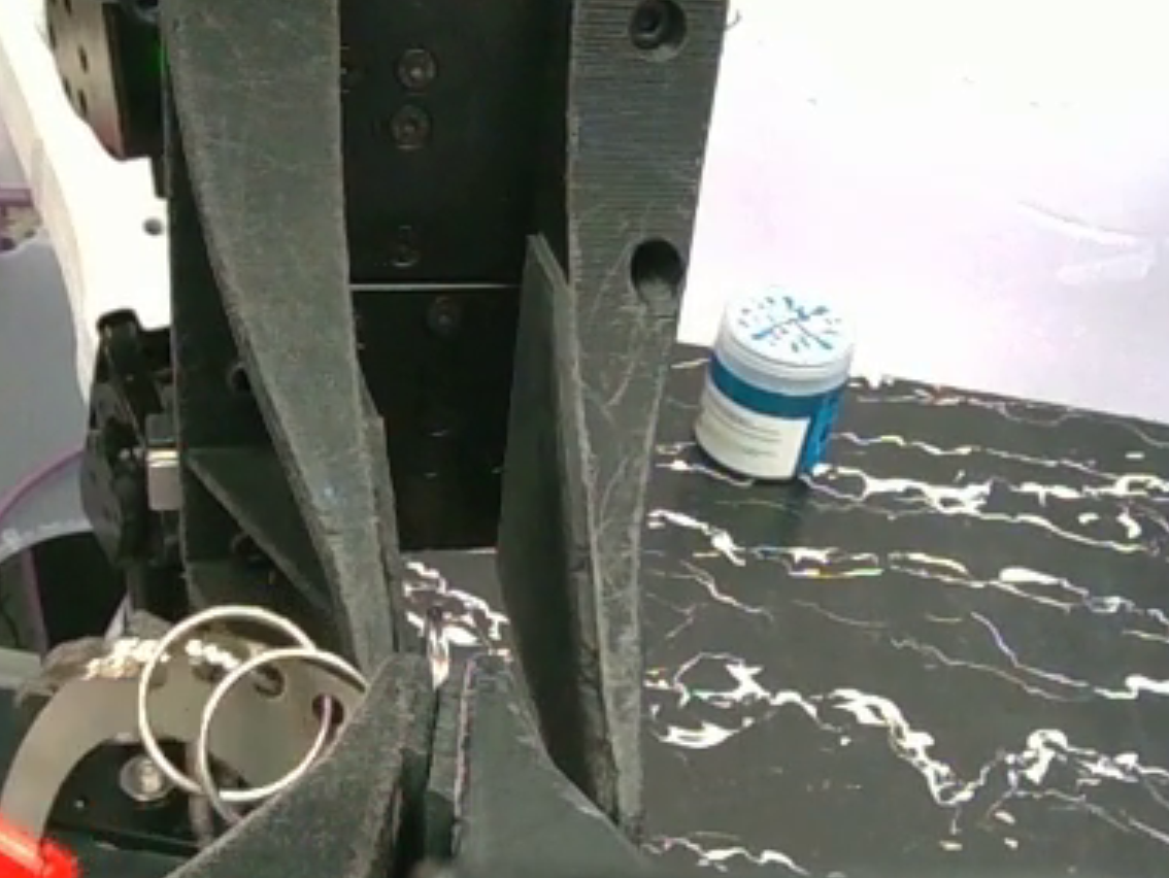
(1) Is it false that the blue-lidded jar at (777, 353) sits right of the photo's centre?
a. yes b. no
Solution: b.
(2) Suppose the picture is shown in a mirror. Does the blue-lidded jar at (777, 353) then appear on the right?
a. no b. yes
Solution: a.
